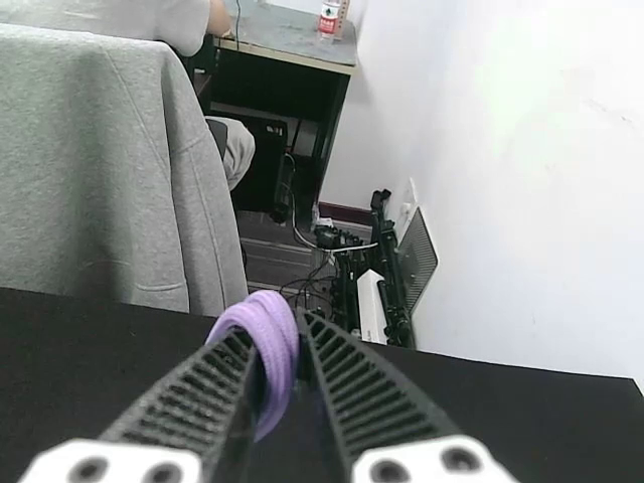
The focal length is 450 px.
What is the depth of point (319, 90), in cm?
173.4
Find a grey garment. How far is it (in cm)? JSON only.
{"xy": [117, 206], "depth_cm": 61.8}
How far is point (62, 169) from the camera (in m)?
0.571
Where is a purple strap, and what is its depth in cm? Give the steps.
Position in the image: (265, 316)
Opposite edges: (237, 304), (287, 402)
Apparent size = √((287 - 237)² + (402 - 304)²) = 110 px
Real size ≈ 2.9 cm
Depth = focal length × real size / apparent size = 450 × 2.9 / 110 = 11.9 cm
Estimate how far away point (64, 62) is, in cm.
49.7
